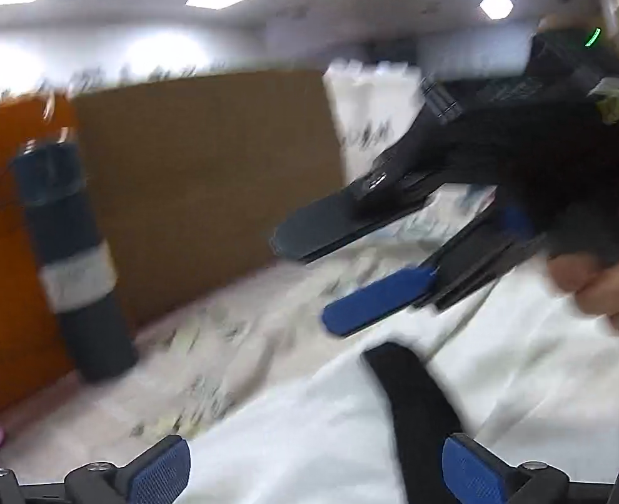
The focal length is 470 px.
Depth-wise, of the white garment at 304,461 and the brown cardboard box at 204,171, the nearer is the white garment.
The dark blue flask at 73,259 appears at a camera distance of 14.4 inches.
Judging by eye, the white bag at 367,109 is 32.3 inches from the camera.
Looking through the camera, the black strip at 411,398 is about 9.7 inches away.
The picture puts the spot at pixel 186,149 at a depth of 21.8 inches.
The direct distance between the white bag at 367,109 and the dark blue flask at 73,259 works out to 24.0 inches.
